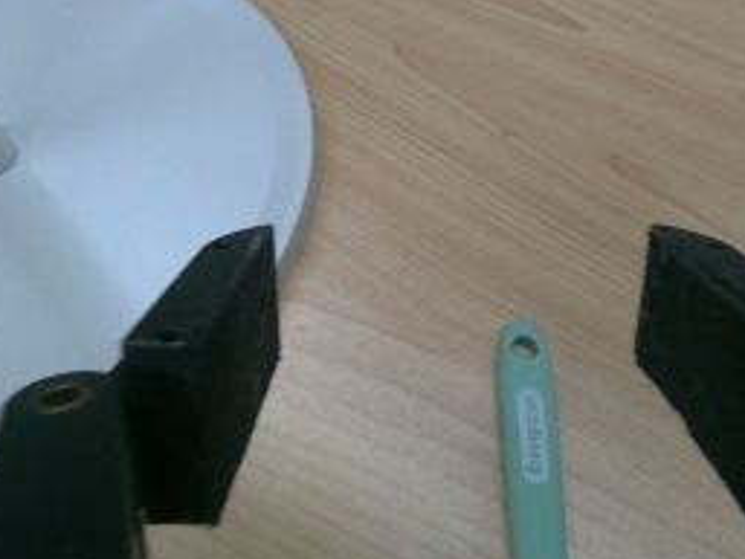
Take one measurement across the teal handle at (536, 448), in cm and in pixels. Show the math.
Actual size ≈ 1.4 cm
Edge pixels: (502, 451), (557, 447)
Size in pixels = √((557 - 502)² + (451 - 447)²) = 55 px
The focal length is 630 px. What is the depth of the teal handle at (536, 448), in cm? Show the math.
Distance = focal length × actual size / size in pixels = 630 × 1.4 / 55 = 16.0 cm
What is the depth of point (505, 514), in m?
0.16
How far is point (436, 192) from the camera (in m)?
0.21
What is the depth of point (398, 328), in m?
0.19
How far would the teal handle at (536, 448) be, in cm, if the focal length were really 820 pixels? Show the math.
Distance = focal length × actual size / size in pixels = 820 × 1.4 / 55 = 20.9 cm
